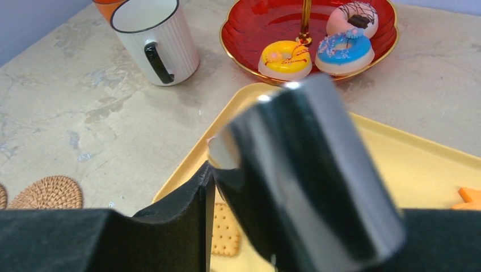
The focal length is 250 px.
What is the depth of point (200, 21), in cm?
43.9
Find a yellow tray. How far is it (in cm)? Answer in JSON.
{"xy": [426, 169], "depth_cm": 24.2}
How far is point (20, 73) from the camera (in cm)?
43.8
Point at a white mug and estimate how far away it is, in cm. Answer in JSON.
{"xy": [149, 34], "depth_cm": 28.1}
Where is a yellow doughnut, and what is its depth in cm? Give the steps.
Location: (285, 62)
Endpoints: (259, 60), (311, 60)
Span in the image = 311 − 259 = 52 px
True span ≈ 6.4 cm
Distance = focal length × true span / span in the image = 250 × 6.4 / 52 = 30.8 cm
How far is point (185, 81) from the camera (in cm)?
36.4
